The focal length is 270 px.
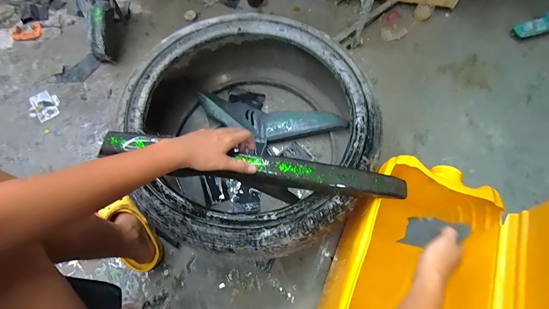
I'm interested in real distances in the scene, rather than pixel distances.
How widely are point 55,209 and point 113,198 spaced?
0.205ft

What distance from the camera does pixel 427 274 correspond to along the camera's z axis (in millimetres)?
376

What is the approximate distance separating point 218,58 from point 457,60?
828 mm

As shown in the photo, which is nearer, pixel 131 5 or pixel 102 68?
pixel 102 68

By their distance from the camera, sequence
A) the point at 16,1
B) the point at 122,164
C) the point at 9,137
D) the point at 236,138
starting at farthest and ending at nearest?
the point at 16,1 > the point at 9,137 > the point at 236,138 > the point at 122,164

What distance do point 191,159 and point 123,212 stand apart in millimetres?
353

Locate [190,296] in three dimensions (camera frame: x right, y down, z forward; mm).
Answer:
(-204, 343, 646)

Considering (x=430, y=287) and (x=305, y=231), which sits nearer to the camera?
(x=430, y=287)

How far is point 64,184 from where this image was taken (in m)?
0.301

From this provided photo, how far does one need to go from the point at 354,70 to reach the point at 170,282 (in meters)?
0.674

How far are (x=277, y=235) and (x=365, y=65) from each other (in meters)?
0.707

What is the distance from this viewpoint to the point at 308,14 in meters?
1.033

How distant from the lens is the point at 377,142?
561 millimetres

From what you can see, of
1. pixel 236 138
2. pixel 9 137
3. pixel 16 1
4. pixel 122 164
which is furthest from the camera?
pixel 16 1

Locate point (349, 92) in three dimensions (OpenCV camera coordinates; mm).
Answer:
(173, -143, 618)

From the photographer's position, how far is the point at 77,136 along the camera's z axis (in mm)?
792

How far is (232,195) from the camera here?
0.739 metres

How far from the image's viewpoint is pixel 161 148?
0.381 meters

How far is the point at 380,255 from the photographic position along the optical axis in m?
0.707

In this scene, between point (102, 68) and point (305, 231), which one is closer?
point (305, 231)

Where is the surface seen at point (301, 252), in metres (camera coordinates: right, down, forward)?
(0.069, 0.252, 0.685)

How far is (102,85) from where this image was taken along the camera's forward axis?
86.0 cm

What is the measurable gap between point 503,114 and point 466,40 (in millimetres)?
312
